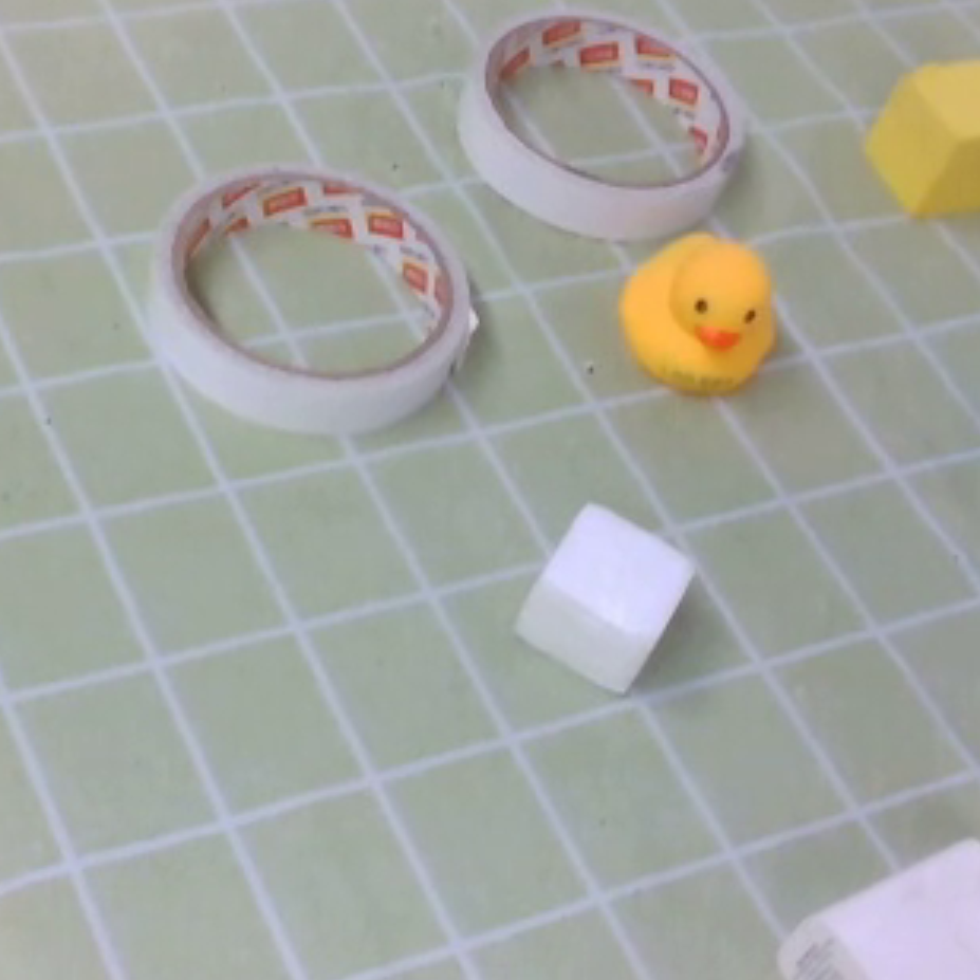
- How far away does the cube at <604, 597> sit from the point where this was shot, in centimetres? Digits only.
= 49.5
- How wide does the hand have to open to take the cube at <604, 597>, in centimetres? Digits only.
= 3.3
